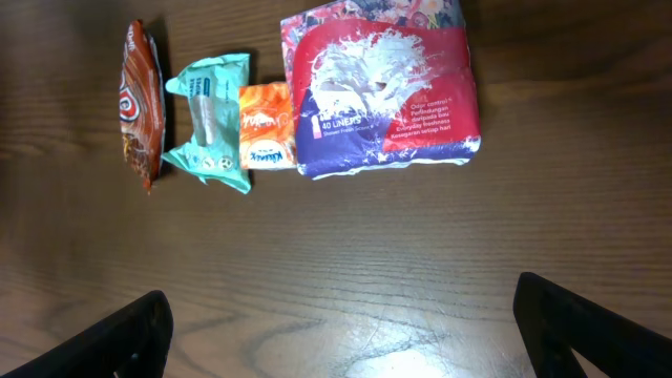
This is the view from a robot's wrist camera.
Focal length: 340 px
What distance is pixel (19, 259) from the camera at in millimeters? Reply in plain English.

About 445 mm from the camera.

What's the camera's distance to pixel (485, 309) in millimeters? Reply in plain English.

The depth is 265 mm.

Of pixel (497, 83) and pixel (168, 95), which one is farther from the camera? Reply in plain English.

It's pixel (168, 95).

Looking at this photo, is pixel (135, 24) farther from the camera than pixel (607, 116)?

Yes

